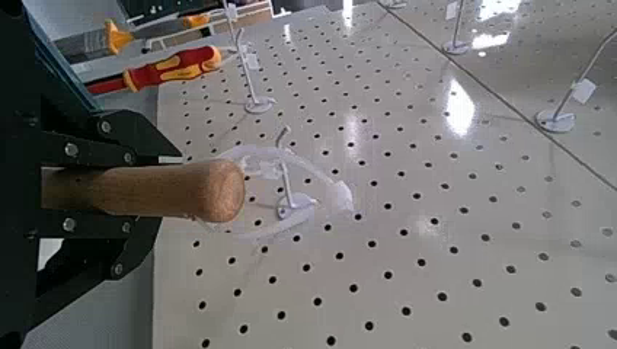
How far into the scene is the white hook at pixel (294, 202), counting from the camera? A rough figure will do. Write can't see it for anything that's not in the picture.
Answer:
Roughly 30 cm from the viewpoint.
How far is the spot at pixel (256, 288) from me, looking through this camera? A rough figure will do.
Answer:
Depth: 25 cm.
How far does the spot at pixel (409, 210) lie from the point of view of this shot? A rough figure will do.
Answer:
Somewhere near 28 cm.
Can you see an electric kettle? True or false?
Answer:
false
